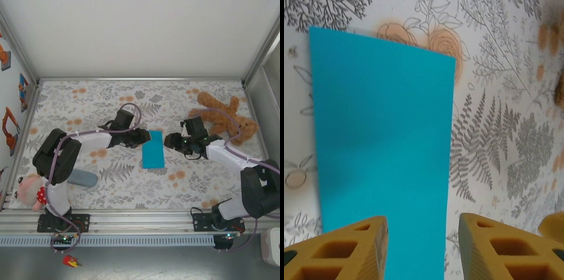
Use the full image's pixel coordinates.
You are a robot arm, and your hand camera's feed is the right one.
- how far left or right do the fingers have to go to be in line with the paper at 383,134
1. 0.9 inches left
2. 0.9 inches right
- 1
